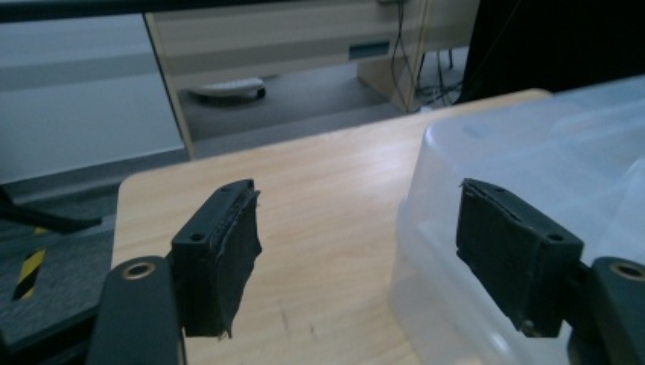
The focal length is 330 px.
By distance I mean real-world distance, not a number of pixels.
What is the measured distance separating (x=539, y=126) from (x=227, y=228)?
0.235 metres

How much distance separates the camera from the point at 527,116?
228 mm

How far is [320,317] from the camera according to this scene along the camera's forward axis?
0.302 metres

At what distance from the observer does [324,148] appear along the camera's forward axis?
0.513 m

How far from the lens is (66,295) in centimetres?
96.1

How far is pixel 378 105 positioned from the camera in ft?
6.333

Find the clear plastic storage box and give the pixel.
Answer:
(533,175)

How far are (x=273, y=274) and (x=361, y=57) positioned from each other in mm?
1449

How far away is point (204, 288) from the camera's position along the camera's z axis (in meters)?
0.070

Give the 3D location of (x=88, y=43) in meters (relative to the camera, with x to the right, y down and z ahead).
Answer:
(-0.784, -0.465, 1.095)

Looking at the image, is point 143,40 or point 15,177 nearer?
point 143,40

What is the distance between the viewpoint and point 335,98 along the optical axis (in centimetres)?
199.8

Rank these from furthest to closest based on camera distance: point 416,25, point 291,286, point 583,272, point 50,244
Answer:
1. point 416,25
2. point 50,244
3. point 291,286
4. point 583,272

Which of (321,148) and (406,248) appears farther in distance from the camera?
(321,148)

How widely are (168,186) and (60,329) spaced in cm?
41.1

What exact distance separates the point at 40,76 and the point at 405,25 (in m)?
1.478

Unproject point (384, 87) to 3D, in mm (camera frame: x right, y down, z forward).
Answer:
(361, -563, 1960)

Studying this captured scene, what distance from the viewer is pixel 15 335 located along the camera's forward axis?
0.876 metres
